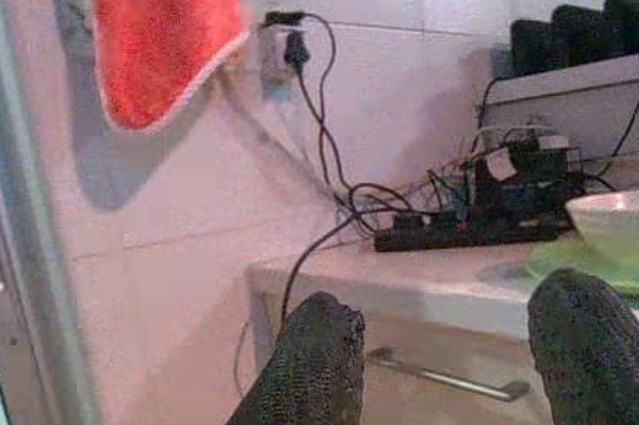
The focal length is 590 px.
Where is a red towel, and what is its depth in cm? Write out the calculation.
Position in the image: (172, 22)
Endpoints: (97, 29), (246, 25)
Apparent size = √((246 − 97)² + (29 − 25)²) = 149 px
Real size ≈ 15.0 cm
Depth = focal length × real size / apparent size = 590 × 15.0 / 149 = 59.4 cm
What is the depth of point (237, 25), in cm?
63.9
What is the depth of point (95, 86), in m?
0.66
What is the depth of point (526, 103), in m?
1.04
